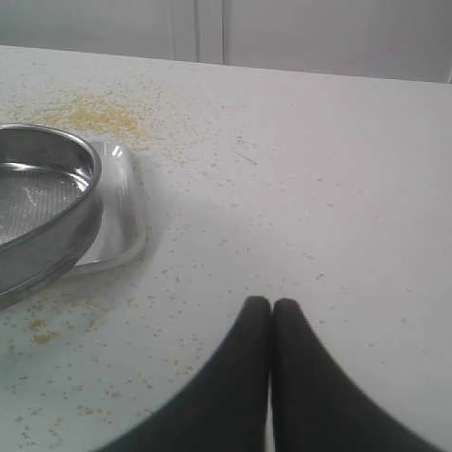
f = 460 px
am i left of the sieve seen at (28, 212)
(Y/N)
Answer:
N.
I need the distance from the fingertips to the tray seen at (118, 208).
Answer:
32.3 cm.
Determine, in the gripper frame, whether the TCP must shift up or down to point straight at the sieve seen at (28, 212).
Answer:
Down.
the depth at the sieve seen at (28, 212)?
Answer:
39.0 cm.
